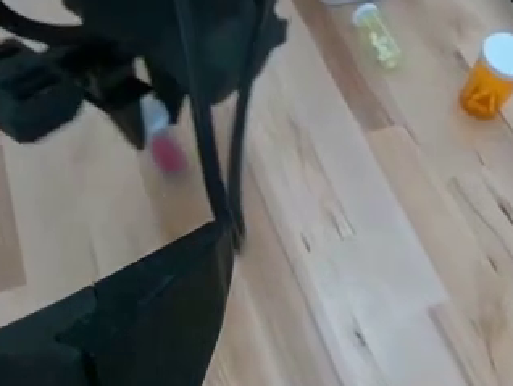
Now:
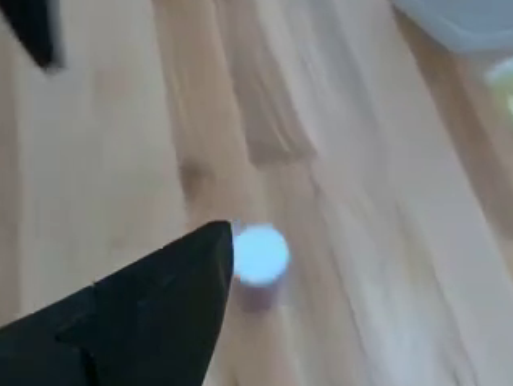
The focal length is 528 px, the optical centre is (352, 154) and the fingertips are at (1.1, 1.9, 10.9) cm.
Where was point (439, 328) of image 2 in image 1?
[321, 193]
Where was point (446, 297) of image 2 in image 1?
[326, 173]
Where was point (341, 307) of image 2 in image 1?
[251, 185]
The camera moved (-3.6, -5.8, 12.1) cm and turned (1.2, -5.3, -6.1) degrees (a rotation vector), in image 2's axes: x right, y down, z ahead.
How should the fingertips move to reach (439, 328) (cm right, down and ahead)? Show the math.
Same point in image 1: (321, 193)
Lens distortion: small
Without the rotation = (321, 193) rotated by (-1.2, 5.3, 6.1) degrees = (365, 203)
Shift in y = 203 - 328 = -125 px
Pixels from centre = 203 - 154 = 49 px
Depth = (focal length · move down - pixels from centre · move ahead) / shift = (528 · (-5.8) - 49 · 12.1) / (-125) = (-3062.4 - 592.9) / (-125) = -3655.3 / (-125) = 29.2 cm
Right of the camera = (x - centre x) · depth / focal length = (439 - 352) · 29.2 / 528 = 4.8 cm
Down from the camera = (y - centre y) · depth / focal length = (328 - 154) · 29.2 / 528 = 9.6 cm
From the fingertips = (right, down, depth) - fingertips = (4.8, 9.6, 29.2) - (1.1, 1.9, 10.9) = (3.7, 7.7, 18.3) cm
Between the fingers? no
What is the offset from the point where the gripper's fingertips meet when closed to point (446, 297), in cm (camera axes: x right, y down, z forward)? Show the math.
Same point in image 1: (326, 173)
Lens distortion: small
Without the rotation = (326, 173) rotated by (-1.2, 5.3, 6.1) degrees = (372, 184)
Shift in y = 184 - 297 = -113 px
Pixels from centre = 184 - 154 = 30 px
Depth = (focal length · move down - pixels from centre · move ahead) / shift = (528 · (-5.8) - 30 · 12.1) / (-113) = (-3062.4 - 363) / (-113) = -3425.4 / (-113) = 30.3 cm
Right of the camera = (x - centre x) · depth / focal length = (446 - 352) · 30.3 / 528 = 5.4 cm
Down from the camera = (y - centre y) · depth / focal length = (297 - 154) · 30.3 / 528 = 8.2 cm
From the fingertips = (right, down, depth) - fingertips = (5.4, 8.2, 30.3) - (1.1, 1.9, 10.9) = (4.3, 6.3, 19.4) cm
Between the fingers? no
